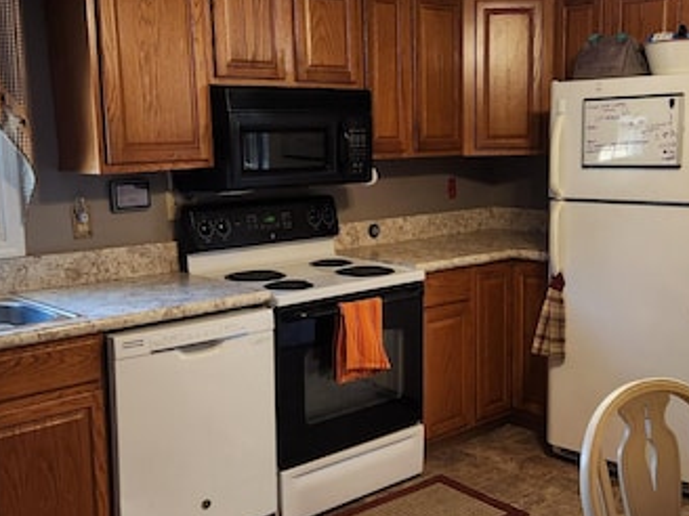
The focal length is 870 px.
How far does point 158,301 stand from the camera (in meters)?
2.83

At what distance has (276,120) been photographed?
127 inches

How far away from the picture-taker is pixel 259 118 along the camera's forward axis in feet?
10.4

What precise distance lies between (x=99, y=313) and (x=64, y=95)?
804 millimetres

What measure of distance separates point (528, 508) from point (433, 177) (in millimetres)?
1779

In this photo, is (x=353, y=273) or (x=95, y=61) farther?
(x=353, y=273)

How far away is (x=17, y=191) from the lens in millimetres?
3040

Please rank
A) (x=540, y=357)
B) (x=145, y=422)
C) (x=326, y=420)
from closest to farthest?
(x=145, y=422)
(x=326, y=420)
(x=540, y=357)

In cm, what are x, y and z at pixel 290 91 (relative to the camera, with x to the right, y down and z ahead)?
(-20, -62, 327)

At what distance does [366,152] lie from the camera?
3.55 meters

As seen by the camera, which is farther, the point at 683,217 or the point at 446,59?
the point at 446,59

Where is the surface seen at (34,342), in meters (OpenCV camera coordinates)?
(-0.85, 0.23, 2.47)

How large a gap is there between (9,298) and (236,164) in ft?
2.88

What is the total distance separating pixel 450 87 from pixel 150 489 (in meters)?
2.20

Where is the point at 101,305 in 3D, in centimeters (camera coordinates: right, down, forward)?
(-75, 15, 279)

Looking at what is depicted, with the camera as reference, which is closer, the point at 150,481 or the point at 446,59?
the point at 150,481

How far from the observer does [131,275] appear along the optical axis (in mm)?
3299

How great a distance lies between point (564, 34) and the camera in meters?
3.93

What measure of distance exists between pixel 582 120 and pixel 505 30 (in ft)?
2.65

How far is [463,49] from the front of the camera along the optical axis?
3.94 metres

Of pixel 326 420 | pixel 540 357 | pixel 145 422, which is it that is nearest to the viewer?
pixel 145 422

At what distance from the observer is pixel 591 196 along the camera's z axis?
334cm

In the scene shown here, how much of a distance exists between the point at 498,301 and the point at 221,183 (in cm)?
140
